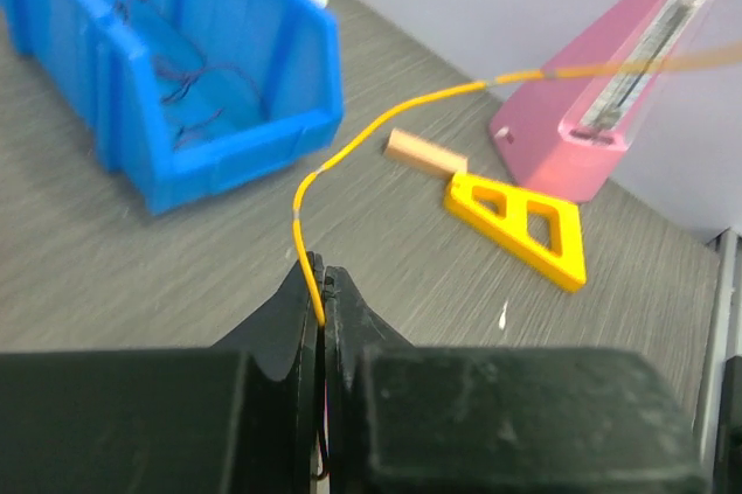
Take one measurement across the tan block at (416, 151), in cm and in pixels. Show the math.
True size ≈ 7.6 cm
Opposite edges: (387, 140), (466, 172)
Size in pixels = √((466 − 387)² + (172 − 140)²) = 85 px
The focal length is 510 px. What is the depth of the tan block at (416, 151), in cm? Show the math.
Depth = focal length × true size / size in pixels = 510 × 7.6 / 85 = 45.6 cm
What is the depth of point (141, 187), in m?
0.310
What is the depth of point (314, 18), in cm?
34.3
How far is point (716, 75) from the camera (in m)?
0.503
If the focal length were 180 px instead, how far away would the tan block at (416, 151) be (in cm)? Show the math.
Depth = focal length × true size / size in pixels = 180 × 7.6 / 85 = 16.1 cm
